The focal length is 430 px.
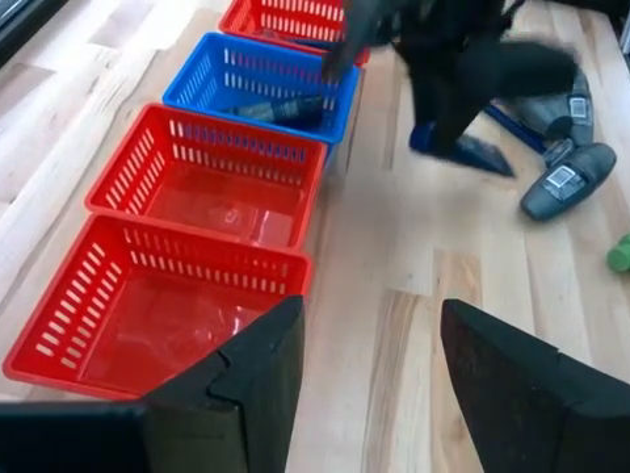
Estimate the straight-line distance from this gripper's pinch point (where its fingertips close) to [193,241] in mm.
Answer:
190

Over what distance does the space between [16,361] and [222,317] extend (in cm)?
11.4

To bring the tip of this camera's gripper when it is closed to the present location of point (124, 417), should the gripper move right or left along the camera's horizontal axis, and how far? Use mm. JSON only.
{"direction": "left", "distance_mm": 31}

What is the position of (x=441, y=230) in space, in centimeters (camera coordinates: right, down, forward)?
(10.1, -0.5, 33.5)

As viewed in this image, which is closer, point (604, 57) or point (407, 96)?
point (407, 96)

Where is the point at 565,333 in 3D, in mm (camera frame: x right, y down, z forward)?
(183, 71, 300)

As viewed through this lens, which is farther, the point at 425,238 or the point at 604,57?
the point at 604,57

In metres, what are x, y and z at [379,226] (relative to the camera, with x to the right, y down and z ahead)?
(0.051, -0.008, 0.334)

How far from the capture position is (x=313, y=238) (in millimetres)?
325

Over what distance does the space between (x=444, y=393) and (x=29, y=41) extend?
1.531 ft

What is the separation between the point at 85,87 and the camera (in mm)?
381

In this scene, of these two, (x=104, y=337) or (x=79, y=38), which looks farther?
(x=79, y=38)

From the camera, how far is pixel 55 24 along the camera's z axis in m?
0.415

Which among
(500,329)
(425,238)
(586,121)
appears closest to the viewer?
(500,329)

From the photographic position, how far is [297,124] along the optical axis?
1.233 feet

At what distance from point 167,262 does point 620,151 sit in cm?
41.3

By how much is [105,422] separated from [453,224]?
0.330 m

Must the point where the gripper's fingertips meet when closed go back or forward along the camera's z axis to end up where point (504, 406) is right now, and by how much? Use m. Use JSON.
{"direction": "back", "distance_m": 0.036}

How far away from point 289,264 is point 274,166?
0.098 meters

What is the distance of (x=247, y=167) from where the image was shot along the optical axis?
34.4 centimetres

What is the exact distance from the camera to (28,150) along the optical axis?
34.7 centimetres

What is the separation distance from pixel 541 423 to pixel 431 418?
9.04 inches

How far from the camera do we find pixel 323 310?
0.982ft

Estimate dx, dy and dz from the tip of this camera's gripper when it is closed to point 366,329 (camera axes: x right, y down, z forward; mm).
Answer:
(21, 44, 186)

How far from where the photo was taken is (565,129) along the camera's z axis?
1.239 feet

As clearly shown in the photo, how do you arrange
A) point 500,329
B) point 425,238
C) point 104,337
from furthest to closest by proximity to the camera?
point 425,238 → point 104,337 → point 500,329

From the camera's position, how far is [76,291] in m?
0.265
